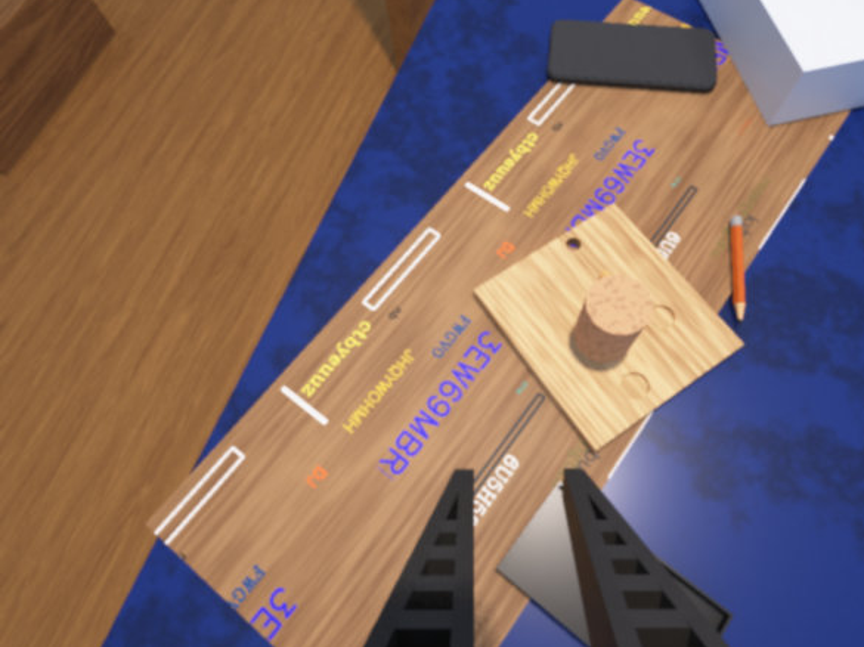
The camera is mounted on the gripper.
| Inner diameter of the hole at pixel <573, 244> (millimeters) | 11 |
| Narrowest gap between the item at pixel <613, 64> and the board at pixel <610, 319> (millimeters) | 126 |
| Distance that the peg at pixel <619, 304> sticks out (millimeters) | 52 |
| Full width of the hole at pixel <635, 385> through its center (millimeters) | 20 |
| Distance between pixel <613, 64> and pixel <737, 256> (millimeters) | 207 |
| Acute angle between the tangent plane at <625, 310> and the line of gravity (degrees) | 90 |
